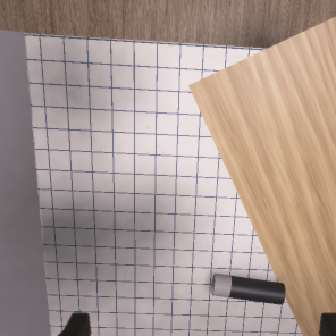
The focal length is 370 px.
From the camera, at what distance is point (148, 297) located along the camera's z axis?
37.6cm

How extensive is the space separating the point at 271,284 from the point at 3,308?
44.0 cm

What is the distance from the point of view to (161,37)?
1.134 meters

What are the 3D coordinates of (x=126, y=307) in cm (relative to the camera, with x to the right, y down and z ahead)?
(-4.1, 14.3, 38.1)

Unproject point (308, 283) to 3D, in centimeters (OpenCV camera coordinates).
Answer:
(14.3, 11.7, 35.7)

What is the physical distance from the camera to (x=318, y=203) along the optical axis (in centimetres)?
33.1

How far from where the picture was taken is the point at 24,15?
3.784 feet

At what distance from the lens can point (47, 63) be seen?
0.317 meters

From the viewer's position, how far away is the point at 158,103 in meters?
0.318

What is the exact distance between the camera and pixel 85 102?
12.74 inches

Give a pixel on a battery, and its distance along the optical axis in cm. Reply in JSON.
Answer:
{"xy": [248, 288], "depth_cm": 34.2}

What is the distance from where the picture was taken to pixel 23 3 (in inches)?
45.05
